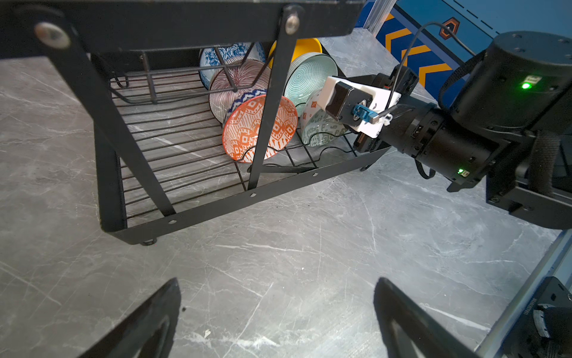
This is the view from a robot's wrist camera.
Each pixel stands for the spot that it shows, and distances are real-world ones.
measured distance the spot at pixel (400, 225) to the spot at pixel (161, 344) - 14.9 inches
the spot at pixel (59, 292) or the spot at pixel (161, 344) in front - the spot at pixel (161, 344)
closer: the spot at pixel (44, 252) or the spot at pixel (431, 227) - the spot at pixel (44, 252)
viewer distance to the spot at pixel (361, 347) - 10.2 inches
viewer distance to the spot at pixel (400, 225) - 13.9 inches
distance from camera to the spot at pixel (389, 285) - 3.5 inches
